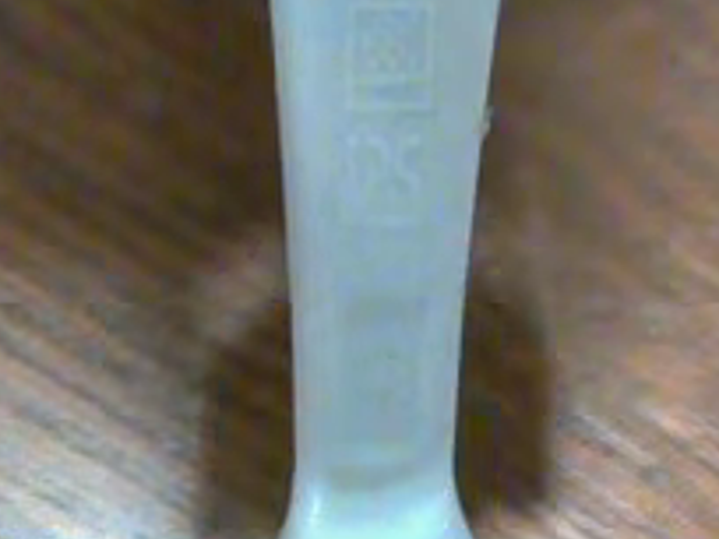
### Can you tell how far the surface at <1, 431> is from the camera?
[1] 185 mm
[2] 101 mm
[2]

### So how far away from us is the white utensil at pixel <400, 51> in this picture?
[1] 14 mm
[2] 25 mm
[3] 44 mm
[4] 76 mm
[4]

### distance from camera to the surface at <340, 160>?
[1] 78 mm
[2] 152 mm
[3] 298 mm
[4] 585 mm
[1]

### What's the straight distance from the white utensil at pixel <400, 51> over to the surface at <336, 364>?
22 mm

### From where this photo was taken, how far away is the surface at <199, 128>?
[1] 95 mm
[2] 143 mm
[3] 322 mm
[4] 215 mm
[1]

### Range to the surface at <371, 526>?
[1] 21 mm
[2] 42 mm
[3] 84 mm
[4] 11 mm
[3]

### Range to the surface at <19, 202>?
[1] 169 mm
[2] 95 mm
[2]

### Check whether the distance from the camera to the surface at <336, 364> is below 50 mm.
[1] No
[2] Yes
[1]

